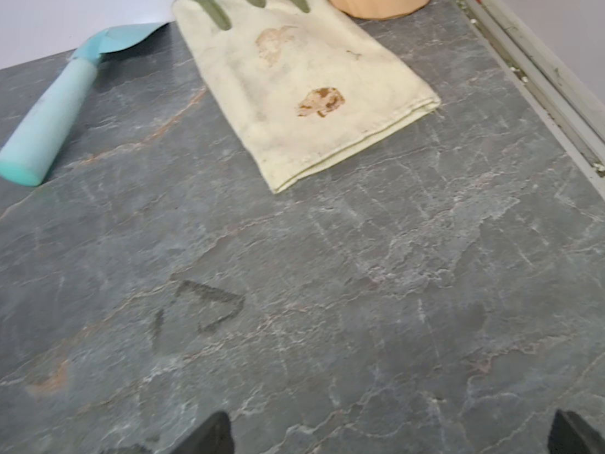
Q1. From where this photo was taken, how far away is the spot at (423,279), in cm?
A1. 19.2 cm

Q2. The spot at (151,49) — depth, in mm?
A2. 384 mm

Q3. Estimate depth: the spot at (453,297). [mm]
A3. 182 mm

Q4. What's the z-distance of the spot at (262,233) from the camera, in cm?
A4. 23.9 cm

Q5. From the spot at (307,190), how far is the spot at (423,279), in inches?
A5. 3.7 in

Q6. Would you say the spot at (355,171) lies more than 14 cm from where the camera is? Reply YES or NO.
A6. YES

